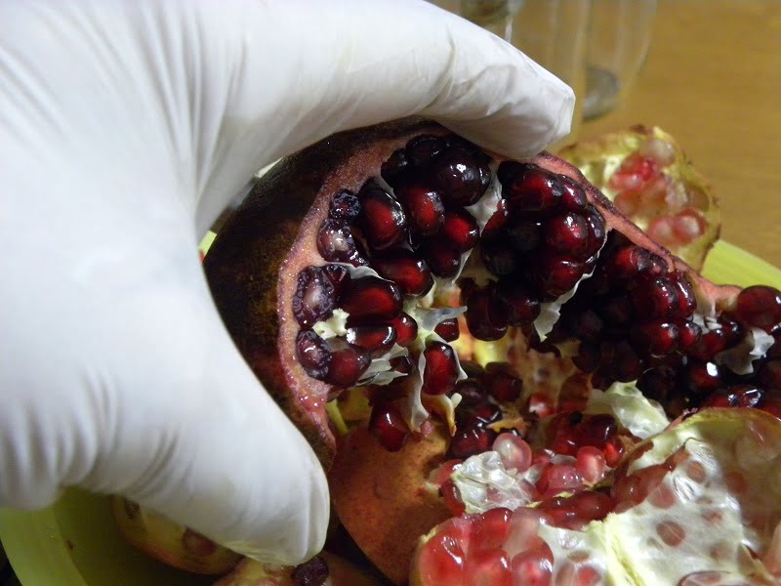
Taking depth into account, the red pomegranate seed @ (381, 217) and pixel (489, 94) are 1.2 inches apart.
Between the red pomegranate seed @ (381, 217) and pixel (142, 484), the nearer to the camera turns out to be pixel (142, 484).
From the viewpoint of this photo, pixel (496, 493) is 9.7 inches away.
